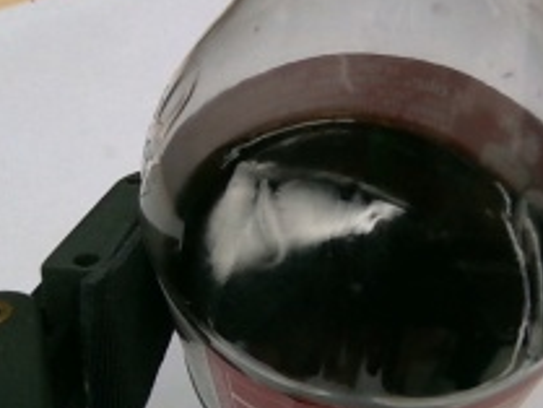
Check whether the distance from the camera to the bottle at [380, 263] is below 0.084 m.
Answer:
yep
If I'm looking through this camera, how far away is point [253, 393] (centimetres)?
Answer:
Roughly 7.4 cm.
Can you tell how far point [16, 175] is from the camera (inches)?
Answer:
The camera is 10.6 in from point [16, 175].
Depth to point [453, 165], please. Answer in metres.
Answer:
Estimated at 0.063 m.
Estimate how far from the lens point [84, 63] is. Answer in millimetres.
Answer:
Point [84, 63] sits about 322 mm away.
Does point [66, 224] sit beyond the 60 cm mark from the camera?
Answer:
nope
